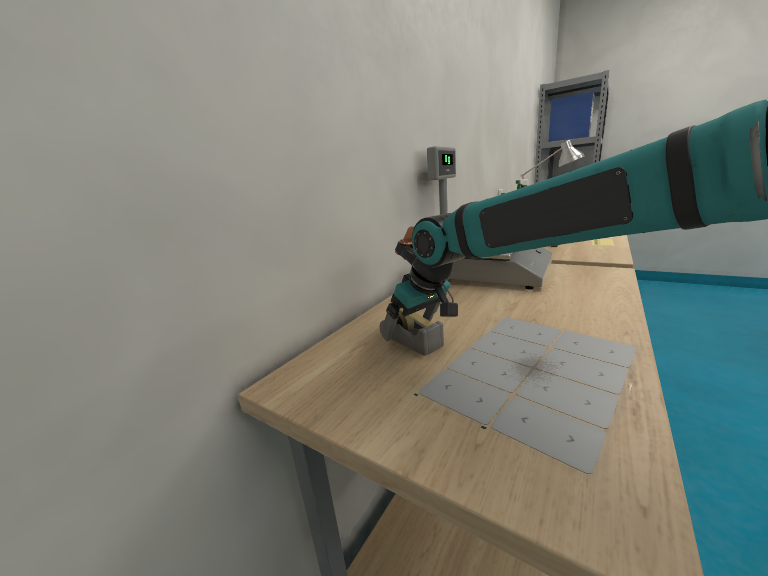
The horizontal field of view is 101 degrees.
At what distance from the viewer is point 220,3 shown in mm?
492

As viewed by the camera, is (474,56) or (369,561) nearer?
(369,561)

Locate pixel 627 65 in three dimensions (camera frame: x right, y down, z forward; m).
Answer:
(2.153, -1.967, 2.817)

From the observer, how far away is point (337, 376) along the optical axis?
598 mm

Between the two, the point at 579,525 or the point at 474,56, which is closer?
the point at 579,525

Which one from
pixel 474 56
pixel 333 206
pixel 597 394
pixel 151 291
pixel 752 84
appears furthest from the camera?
pixel 752 84

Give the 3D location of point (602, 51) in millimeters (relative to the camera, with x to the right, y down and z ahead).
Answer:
(1972, -2134, 2876)

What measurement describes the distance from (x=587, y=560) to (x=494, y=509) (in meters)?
0.085

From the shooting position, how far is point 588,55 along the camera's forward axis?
2.935 m

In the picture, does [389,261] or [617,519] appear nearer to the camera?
[617,519]

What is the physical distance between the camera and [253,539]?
0.657 meters

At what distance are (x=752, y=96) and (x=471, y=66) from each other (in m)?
2.822

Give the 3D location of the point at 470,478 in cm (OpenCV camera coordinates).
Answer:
(10.2, 22.5, 37.7)

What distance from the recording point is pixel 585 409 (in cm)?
46.2

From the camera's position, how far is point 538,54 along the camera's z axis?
240.0 centimetres

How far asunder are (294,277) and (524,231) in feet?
1.508

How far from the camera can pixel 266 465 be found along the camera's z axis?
0.665 metres

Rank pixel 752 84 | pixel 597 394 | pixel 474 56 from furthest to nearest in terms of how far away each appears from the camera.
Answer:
1. pixel 752 84
2. pixel 474 56
3. pixel 597 394

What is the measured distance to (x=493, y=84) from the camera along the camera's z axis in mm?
1609

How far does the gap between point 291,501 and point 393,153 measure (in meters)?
0.939

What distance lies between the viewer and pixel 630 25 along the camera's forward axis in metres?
2.730

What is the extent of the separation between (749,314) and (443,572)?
309.2cm

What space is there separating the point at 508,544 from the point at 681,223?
0.350 m
